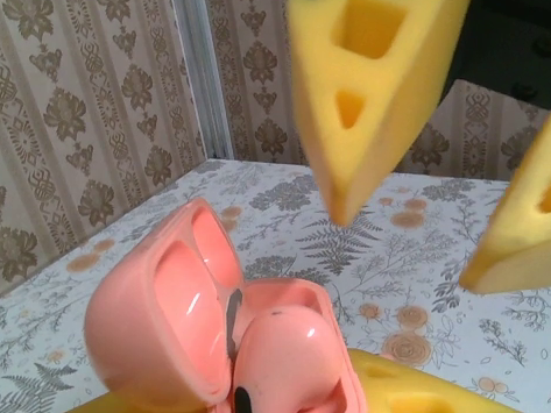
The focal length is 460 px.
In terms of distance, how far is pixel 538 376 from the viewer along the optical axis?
0.336m

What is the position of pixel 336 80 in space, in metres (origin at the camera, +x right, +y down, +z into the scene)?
(0.010, -0.020, 0.072)

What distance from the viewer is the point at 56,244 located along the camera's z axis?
24.73 inches

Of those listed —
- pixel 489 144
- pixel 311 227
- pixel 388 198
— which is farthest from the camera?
pixel 489 144

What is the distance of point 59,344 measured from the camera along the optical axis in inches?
17.34

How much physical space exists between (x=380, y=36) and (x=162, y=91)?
0.747m

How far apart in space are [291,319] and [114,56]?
2.328ft

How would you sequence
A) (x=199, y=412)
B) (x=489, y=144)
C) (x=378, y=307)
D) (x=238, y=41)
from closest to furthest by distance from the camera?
(x=199, y=412) < (x=378, y=307) < (x=489, y=144) < (x=238, y=41)

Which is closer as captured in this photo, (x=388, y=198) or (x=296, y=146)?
(x=388, y=198)

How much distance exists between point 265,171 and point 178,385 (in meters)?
0.708

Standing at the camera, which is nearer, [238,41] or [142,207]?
[142,207]

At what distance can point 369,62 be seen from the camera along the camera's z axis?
71 mm

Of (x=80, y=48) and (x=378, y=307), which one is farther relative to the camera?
(x=80, y=48)

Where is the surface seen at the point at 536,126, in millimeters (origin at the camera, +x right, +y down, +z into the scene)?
(361, -111, 623)

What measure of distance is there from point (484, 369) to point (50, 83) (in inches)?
23.47

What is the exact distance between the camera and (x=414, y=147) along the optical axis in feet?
2.366

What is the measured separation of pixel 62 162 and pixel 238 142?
0.353 metres

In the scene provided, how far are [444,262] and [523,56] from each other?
0.386 meters

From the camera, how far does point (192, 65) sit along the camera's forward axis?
82.0cm

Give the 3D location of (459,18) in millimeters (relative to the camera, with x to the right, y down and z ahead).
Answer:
(38, -39, 93)

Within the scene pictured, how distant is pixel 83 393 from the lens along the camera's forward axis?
0.382m

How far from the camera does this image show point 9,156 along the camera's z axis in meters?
0.559

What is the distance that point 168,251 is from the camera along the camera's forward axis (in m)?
0.068
